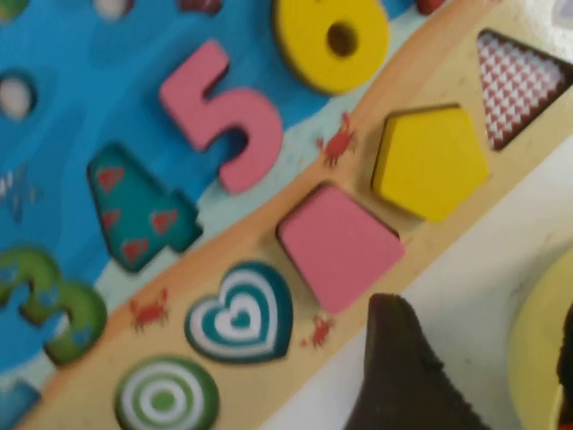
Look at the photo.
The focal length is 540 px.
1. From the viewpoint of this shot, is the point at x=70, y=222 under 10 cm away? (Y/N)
N
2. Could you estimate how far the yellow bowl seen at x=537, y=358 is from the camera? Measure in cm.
16.9
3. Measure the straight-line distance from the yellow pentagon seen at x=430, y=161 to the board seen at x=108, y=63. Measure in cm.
10.0
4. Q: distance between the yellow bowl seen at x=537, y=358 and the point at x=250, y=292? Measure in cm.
9.2
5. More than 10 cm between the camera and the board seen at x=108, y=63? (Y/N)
Y
